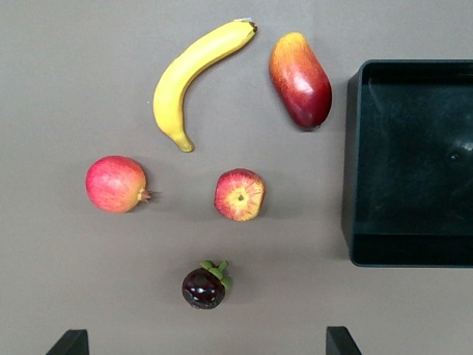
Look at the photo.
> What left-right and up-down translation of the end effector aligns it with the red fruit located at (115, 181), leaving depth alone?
5.6 inches left and 1.4 inches up
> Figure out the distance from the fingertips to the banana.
16.6 inches
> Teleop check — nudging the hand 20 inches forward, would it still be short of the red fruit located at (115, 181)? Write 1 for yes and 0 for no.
0
